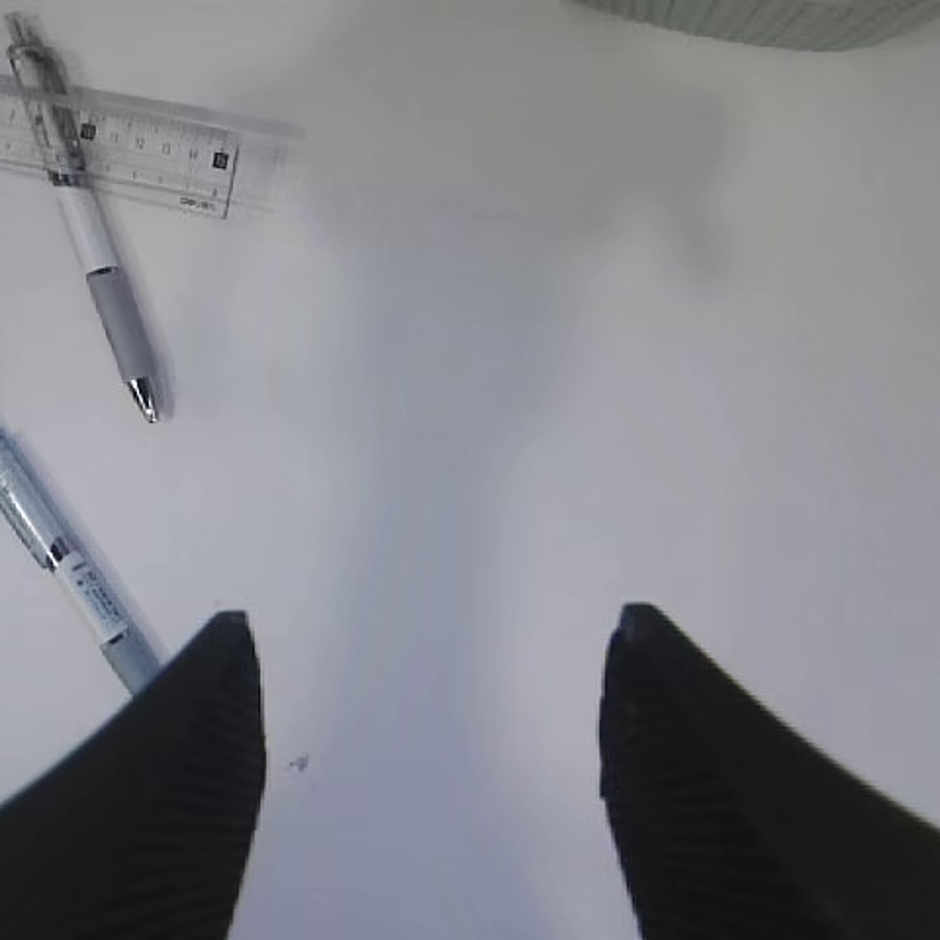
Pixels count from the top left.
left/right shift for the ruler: 8.7 centimetres left.
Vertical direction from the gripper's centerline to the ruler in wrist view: Up.
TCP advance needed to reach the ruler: 23.8 centimetres.
